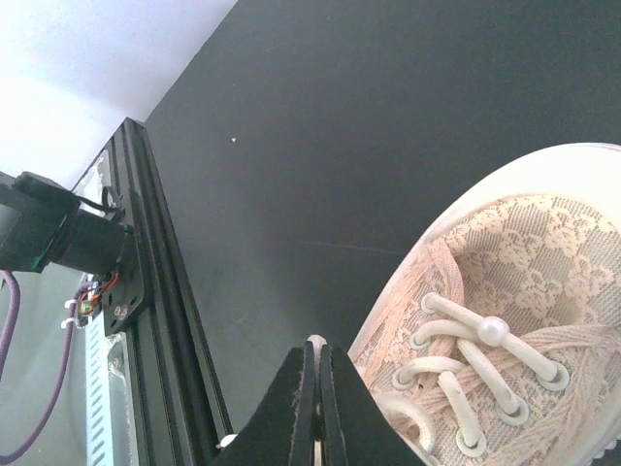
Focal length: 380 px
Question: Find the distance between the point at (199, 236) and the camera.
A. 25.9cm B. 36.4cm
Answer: B

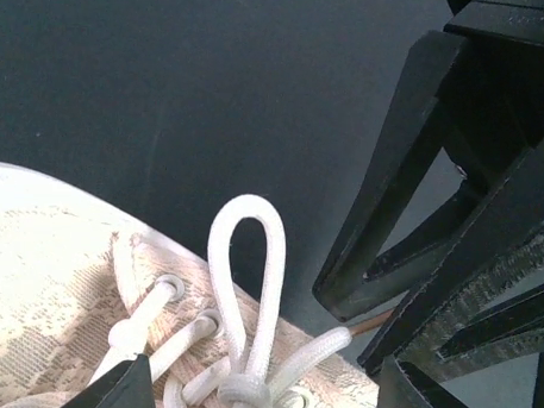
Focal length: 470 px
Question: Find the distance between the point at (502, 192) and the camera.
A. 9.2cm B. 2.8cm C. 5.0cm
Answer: A

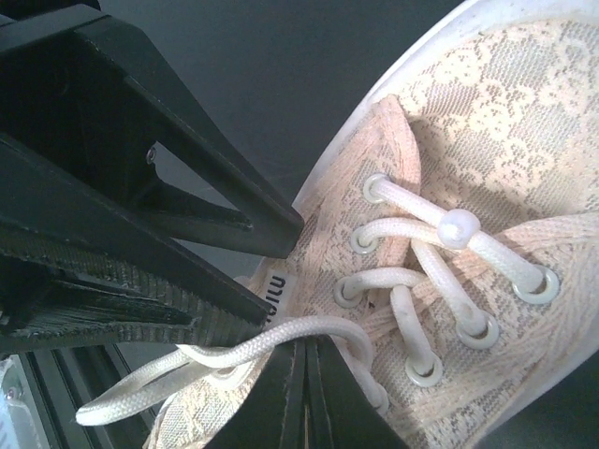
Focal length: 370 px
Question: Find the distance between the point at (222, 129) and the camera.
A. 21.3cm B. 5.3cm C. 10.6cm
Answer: A

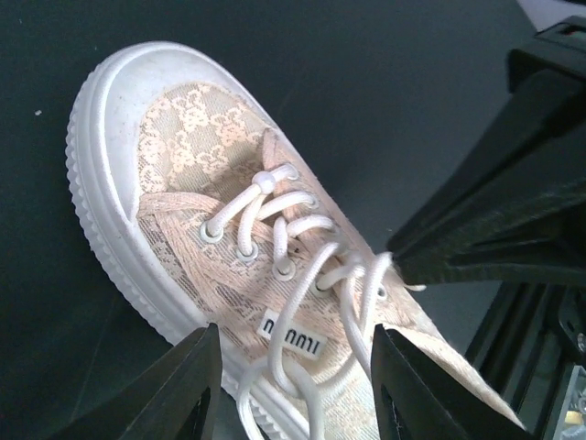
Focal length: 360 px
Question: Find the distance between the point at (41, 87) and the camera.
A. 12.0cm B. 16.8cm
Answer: B

